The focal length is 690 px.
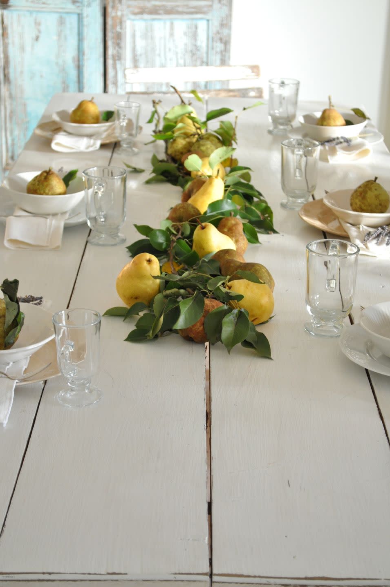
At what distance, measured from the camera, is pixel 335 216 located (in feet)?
4.66

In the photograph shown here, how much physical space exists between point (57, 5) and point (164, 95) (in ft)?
3.56

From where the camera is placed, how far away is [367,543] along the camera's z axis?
2.09ft

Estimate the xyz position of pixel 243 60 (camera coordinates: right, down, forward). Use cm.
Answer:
(25, -120, 354)

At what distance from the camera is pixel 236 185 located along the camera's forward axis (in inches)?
57.6

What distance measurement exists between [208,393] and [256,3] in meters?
3.01

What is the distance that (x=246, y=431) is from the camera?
0.79m

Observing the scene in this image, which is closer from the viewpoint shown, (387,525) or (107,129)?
(387,525)

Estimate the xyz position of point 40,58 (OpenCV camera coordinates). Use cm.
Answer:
(-73, -112, 326)

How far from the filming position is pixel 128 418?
2.65ft

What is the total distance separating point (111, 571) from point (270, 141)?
1.59 meters

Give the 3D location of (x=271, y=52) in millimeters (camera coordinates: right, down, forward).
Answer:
(392, -1231, 3511)

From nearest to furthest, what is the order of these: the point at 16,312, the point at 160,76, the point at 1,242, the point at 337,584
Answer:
the point at 337,584, the point at 16,312, the point at 1,242, the point at 160,76

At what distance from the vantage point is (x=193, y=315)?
914mm

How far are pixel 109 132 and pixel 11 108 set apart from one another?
1.60 m

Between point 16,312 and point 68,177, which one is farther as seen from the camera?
point 68,177

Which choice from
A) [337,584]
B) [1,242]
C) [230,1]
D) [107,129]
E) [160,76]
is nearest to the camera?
[337,584]

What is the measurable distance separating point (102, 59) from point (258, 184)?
6.42 ft

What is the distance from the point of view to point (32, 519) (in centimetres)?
66

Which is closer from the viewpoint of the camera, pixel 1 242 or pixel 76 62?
pixel 1 242

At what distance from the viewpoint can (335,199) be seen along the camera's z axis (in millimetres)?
1427

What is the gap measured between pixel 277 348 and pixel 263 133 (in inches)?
49.5

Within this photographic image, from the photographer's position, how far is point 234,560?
619 millimetres
